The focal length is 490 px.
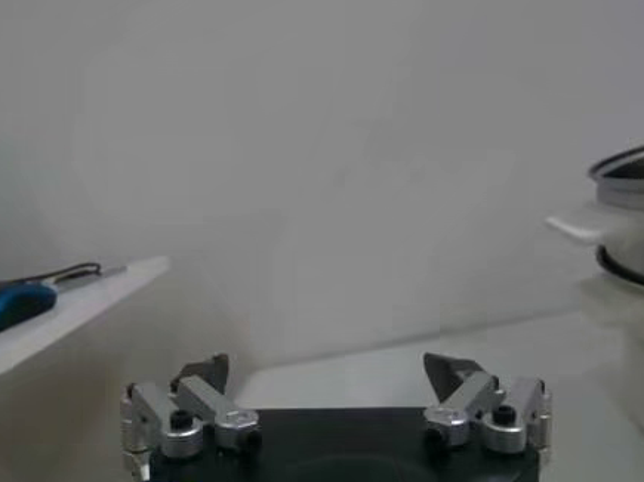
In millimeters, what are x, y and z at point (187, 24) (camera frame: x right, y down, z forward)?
(-185, -297, 665)

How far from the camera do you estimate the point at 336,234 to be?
70.1cm

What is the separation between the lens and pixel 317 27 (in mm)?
650

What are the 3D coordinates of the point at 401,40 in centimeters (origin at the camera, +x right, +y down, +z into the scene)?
(10.3, -25.9, 64.3)

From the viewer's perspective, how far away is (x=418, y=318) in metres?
0.715

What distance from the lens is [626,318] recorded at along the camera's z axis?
0.348 meters

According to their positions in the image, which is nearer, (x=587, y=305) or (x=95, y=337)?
(x=587, y=305)

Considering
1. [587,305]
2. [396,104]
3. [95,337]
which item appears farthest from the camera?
[95,337]

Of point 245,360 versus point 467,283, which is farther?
point 245,360

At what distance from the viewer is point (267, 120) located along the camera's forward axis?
2.227 ft

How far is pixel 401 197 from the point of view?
68.2cm

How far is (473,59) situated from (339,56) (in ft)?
0.561

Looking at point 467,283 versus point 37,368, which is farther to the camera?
point 37,368

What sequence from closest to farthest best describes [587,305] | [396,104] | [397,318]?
[587,305], [396,104], [397,318]

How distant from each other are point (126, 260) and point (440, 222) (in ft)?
1.547

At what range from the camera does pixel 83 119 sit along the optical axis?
0.704m

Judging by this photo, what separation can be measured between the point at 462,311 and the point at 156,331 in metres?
0.468

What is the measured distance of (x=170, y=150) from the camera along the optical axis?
70.0 centimetres

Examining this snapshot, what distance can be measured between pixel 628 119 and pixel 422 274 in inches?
12.72

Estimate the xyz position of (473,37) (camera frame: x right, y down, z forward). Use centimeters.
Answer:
(19.1, -25.8, 63.5)

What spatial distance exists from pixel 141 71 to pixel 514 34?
501mm

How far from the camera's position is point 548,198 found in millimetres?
664

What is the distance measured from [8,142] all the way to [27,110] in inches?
2.40
